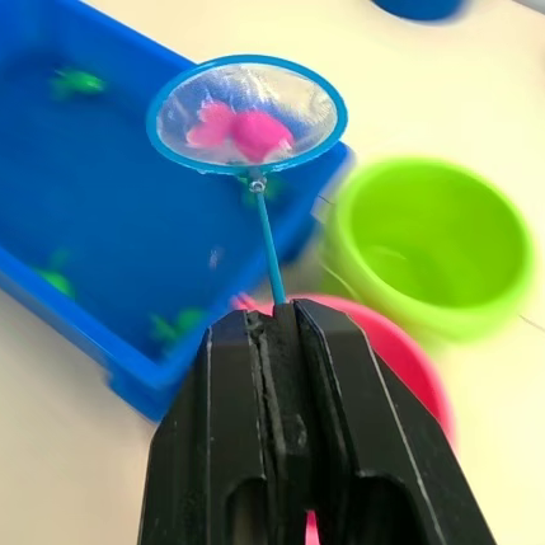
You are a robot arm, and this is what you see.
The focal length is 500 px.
Test: the lime green round plastic bucket @ <428, 244> width greater than 200 mm?

No

Which is farther out, the pink round plastic bucket @ <394, 346> or the lime green round plastic bucket @ <428, 244>?

The lime green round plastic bucket

Can you tell how far the pink fish @ <258, 136> is from the camera?

194 mm

